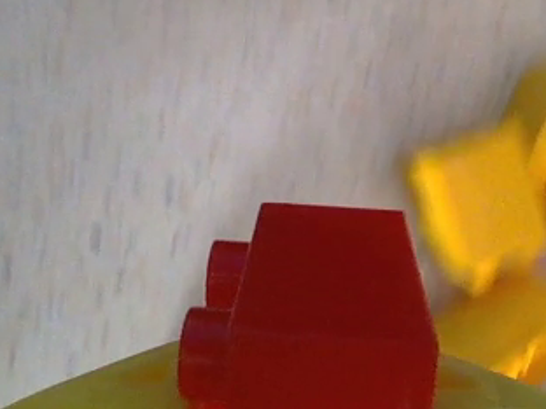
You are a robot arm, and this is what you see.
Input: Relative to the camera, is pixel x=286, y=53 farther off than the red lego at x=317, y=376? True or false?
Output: true
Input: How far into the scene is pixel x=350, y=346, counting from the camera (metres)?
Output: 0.070
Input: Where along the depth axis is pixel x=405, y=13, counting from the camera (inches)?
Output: 9.2
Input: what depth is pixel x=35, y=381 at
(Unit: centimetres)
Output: 21.8
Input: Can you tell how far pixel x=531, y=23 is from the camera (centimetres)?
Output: 24.1
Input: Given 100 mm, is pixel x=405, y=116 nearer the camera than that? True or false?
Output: false
